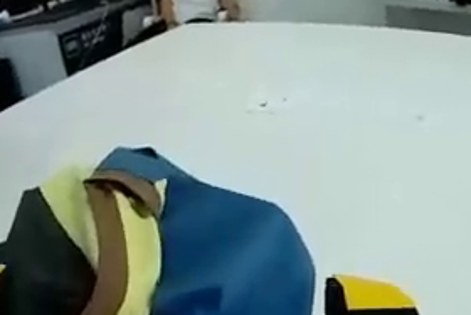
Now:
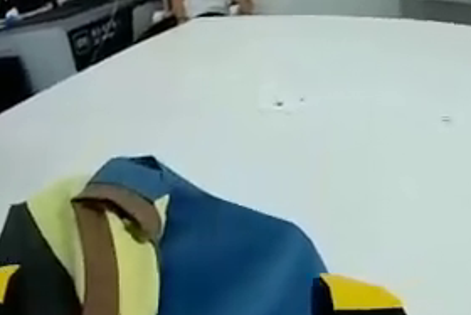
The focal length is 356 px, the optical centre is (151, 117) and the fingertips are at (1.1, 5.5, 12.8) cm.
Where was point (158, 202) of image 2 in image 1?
[158, 184]
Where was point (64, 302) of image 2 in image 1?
[76, 272]
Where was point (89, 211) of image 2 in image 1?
[100, 191]
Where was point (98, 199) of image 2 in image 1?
[107, 180]
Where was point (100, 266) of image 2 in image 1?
[110, 237]
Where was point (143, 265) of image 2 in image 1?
[147, 236]
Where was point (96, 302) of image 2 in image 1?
[108, 266]
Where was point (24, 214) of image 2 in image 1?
[37, 198]
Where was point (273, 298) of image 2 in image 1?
[259, 264]
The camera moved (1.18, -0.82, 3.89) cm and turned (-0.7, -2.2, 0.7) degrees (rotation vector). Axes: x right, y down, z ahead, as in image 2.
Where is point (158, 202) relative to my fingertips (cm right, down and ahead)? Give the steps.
Match in image 1: (158, 184)
Lens distortion: small
With the camera's turn undone = (158, 184) rotated by (0.7, 2.2, -0.7) degrees = (172, 179)
Disparity in y = 179 - 202 = -23 px
Pixels from centre = 179 - 117 = 62 px
Depth = (focal length × move down - pixels from centre × move ahead) / disparity = (356 × (-0.82) - 62 × 3.89) / (-23) = (-291.92 - 241.18) / (-23) = -533.1 / (-23) = 23.2 cm
Right of the camera ≈ 0.5 cm
Down from the camera ≈ 5.7 cm
Offset = (right, down, depth) - fingertips = (0.5, 5.7, 23.2) - (1.1, 5.5, 12.8) = (-0.6, 0.2, 10.4) cm
Between the fingers? no
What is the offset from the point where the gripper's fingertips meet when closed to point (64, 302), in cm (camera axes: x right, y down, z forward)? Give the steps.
Match in image 1: (76, 272)
Lens distortion: too large to triangulate
Depth ≈ 20.5 cm
Right of the camera ≈ -5.7 cm
Down from the camera ≈ 12.1 cm
Offset = (right, down, depth) - fingertips = (-5.7, 12.1, 20.5) - (1.1, 5.5, 12.8) = (-6.8, 6.6, 7.7) cm
Between the fingers? no
